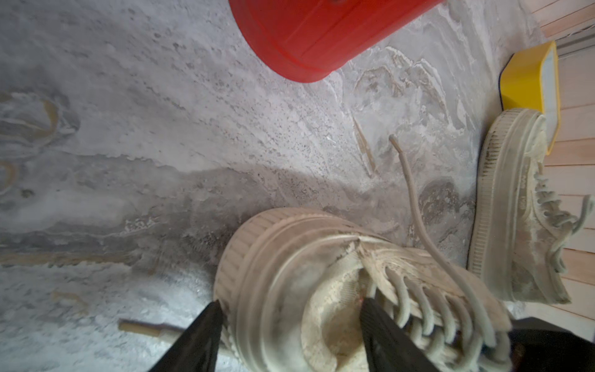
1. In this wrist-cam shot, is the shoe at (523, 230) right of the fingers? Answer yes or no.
yes
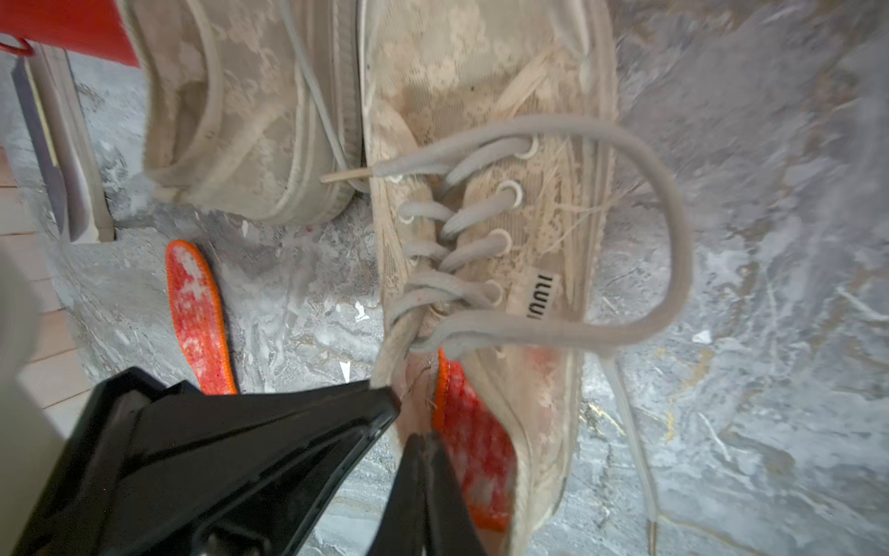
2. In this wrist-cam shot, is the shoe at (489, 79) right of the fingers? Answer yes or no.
yes
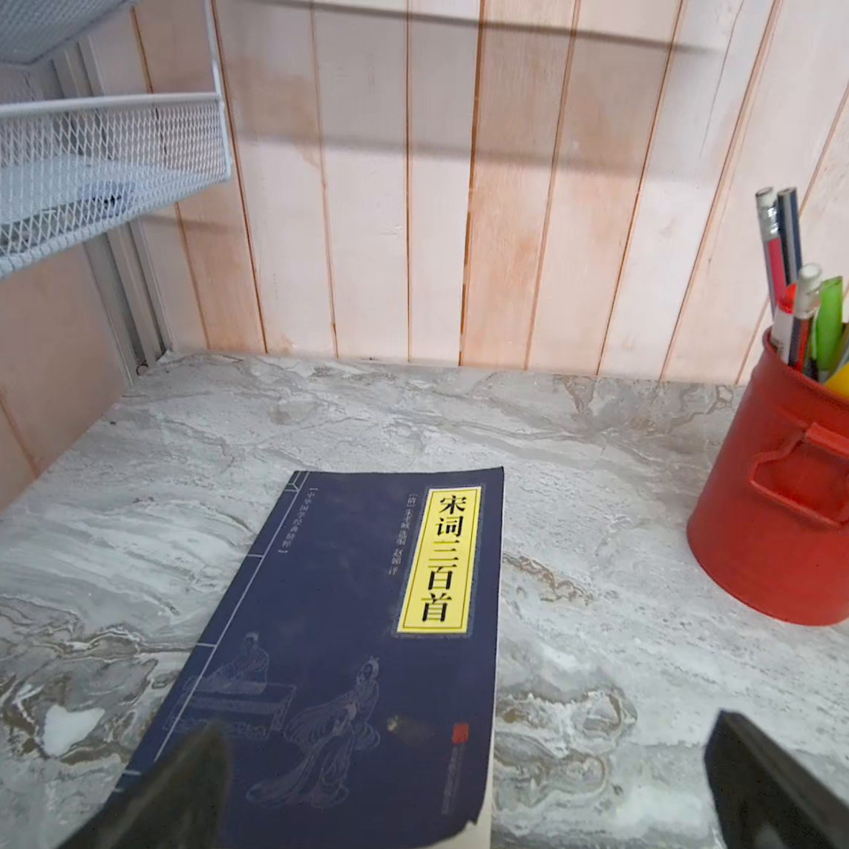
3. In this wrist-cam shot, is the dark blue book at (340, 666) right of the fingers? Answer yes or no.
no
